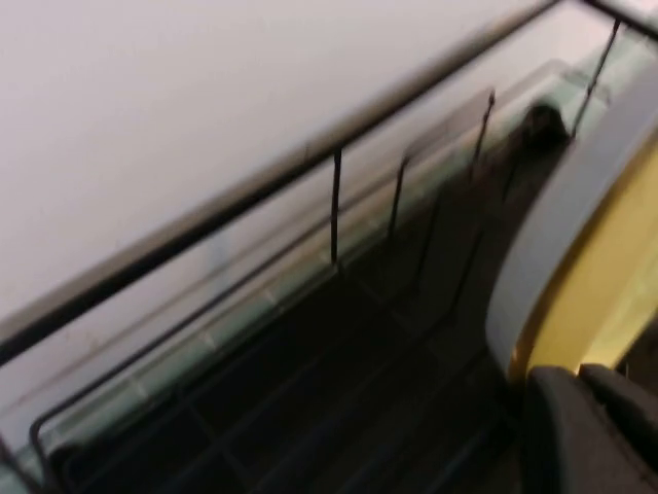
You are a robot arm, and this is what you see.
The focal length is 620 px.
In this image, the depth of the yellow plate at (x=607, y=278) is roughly 10 in.
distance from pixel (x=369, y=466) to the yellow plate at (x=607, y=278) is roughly 7 in
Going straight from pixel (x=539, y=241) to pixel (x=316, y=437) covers 7 in.
